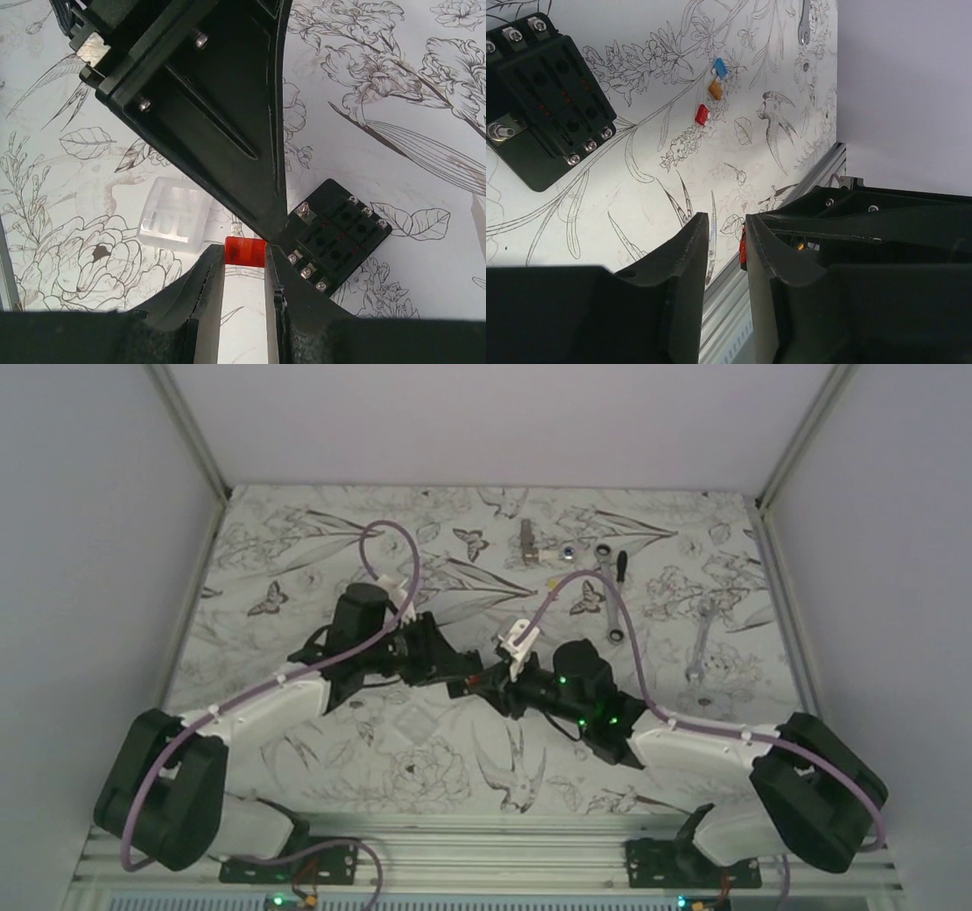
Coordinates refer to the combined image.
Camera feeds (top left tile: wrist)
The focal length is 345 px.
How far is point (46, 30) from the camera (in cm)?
42.5
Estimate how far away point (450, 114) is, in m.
0.334
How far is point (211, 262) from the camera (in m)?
0.116
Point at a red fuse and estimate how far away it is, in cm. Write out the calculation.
Pixel: (247, 252)
Edges: (244, 266), (246, 238)
Size in the image = sqrt((246 - 244)^2 + (266 - 238)^2) = 28 px
Real size: about 1.2 cm
Depth = focal length * real size / size in the image = 345 * 1.2 / 28 = 14.8 cm
